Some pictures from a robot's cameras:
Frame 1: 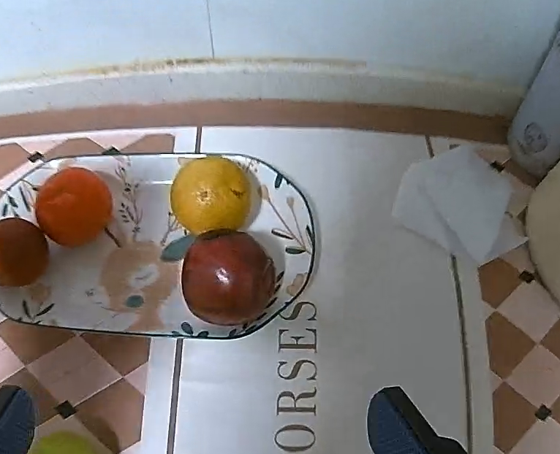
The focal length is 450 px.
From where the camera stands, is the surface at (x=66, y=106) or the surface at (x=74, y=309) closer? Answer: the surface at (x=74, y=309)
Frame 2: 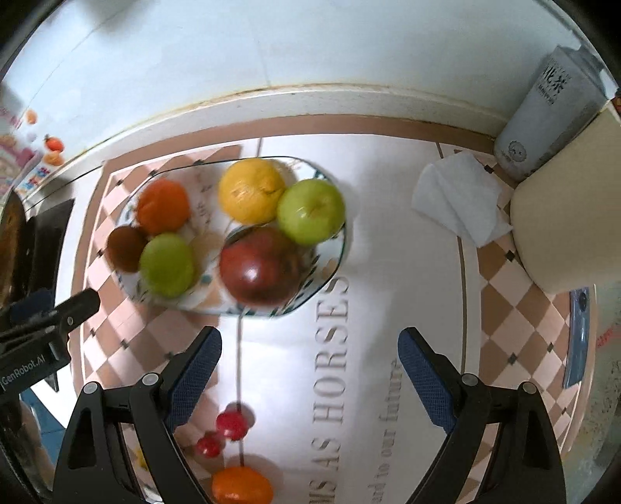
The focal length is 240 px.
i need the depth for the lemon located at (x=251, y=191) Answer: about 182 millimeters
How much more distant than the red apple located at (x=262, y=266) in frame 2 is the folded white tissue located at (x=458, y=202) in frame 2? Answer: about 56 millimeters
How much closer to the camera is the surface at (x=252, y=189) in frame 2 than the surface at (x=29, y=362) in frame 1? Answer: 128 millimeters
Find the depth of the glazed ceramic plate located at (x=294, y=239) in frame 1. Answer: about 354 millimeters
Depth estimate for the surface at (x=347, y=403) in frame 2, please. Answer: about 198 millimeters
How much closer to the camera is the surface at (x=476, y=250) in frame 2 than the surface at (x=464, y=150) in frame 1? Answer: 208 millimeters
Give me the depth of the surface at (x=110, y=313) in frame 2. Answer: about 241 millimeters
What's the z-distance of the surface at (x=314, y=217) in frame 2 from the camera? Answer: about 170 millimeters
